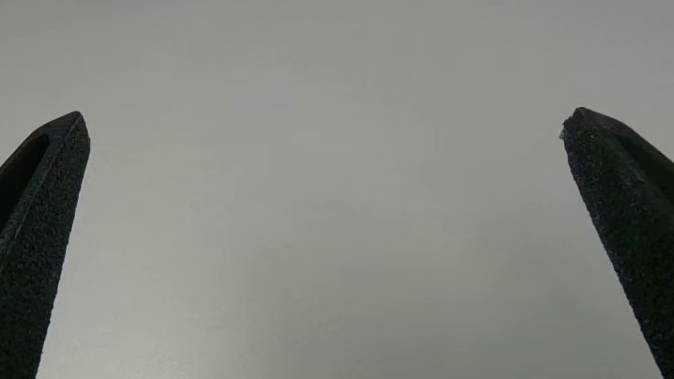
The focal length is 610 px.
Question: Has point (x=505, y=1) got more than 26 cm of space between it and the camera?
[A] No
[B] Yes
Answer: B

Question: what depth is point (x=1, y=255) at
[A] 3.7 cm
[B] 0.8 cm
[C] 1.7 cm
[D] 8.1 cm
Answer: D

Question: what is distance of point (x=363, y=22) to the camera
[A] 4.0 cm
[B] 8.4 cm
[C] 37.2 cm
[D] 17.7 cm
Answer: C

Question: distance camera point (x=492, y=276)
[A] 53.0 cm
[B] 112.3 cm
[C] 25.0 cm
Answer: C

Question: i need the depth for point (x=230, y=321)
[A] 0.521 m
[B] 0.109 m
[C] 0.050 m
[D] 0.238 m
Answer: D

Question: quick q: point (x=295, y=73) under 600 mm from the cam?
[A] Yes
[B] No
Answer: A

